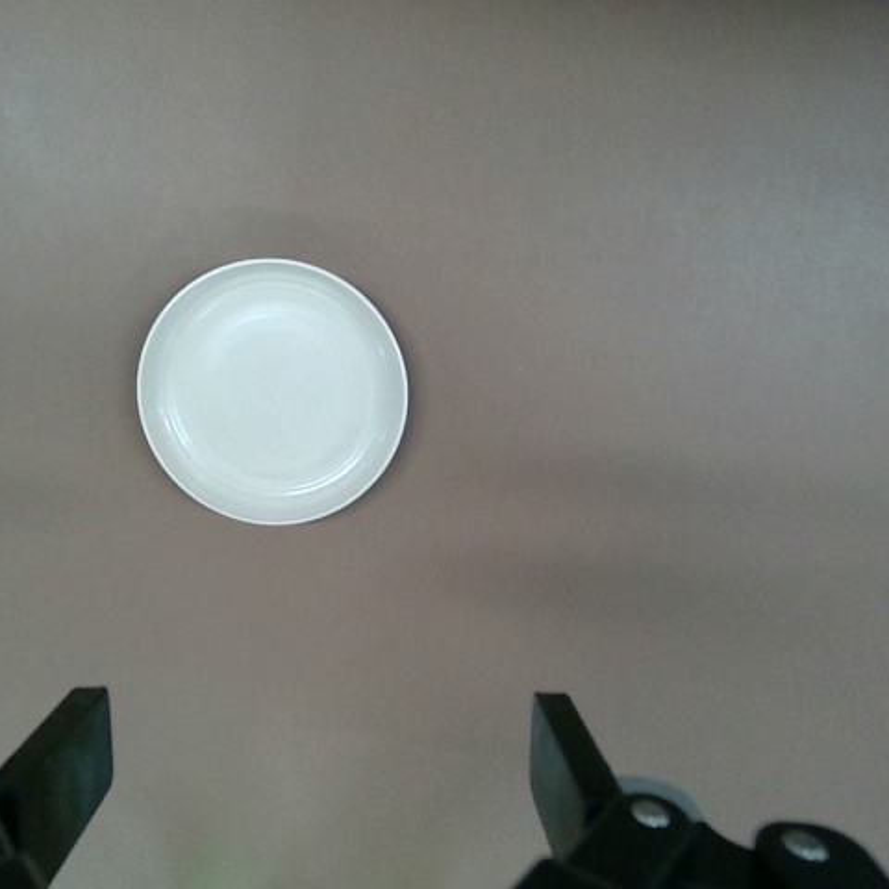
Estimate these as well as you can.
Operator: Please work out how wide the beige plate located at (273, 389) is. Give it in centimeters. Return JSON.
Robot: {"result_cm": 20.1}
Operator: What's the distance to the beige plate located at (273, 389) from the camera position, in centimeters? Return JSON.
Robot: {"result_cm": 54.6}
